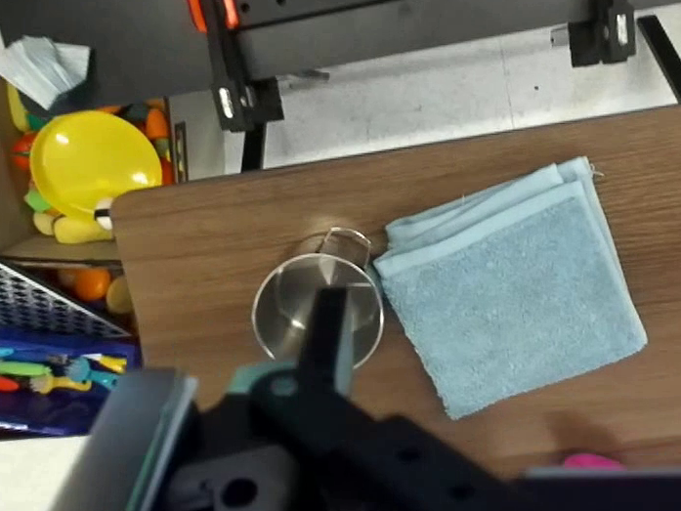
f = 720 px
1. If you measured straight from the towel located at (x=517, y=298) to the small metal pot located at (x=286, y=301) with a ruler, what would you get?
A) 18.9 cm
B) 40.3 cm
C) 8.8 cm
D) 4.1 cm
A
2. I'd like to know the width of the towel.
A) 34.7 cm
B) 18.0 cm
B
3. Please tell me the depth of the towel as seen from the camera.
A) 102.8 cm
B) 57.3 cm
C) 331.0 cm
D) 184.5 cm
B
4. How far away does the small metal pot sit from the point where this was shot?
A) 59.1 cm
B) 98.5 cm
C) 164.3 cm
A
